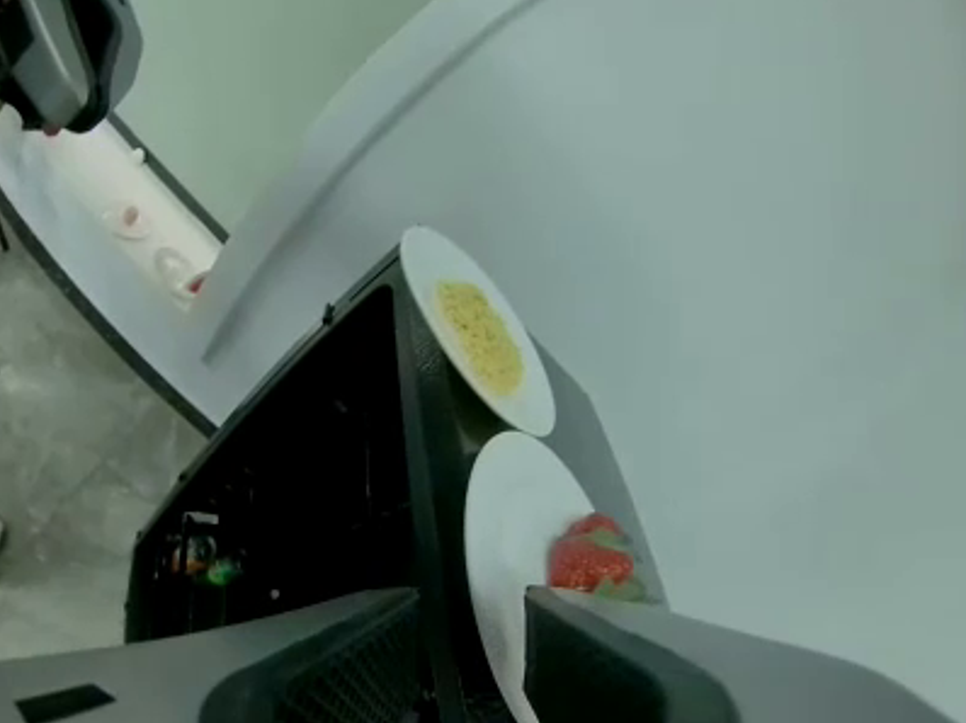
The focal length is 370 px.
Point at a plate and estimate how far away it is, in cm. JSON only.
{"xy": [433, 260], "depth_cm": 21.7}
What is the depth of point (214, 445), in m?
0.407
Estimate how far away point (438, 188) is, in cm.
57.9
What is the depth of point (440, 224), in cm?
61.6
